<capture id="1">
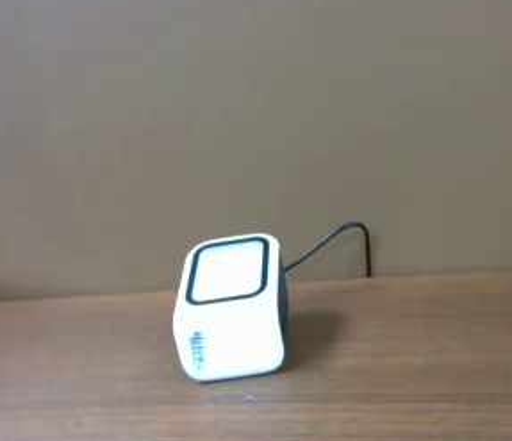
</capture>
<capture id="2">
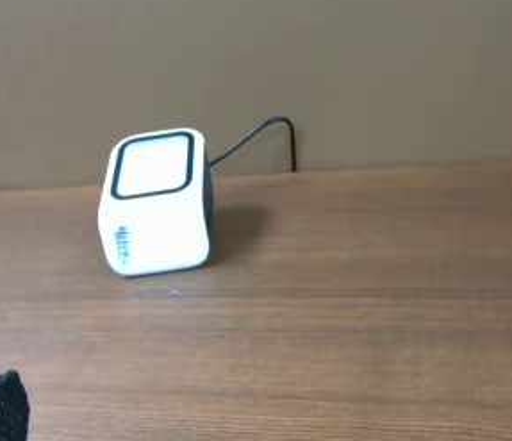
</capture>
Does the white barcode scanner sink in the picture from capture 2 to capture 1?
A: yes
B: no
A: yes
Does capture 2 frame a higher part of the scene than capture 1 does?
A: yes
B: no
B: no
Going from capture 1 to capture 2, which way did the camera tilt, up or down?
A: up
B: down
B: down
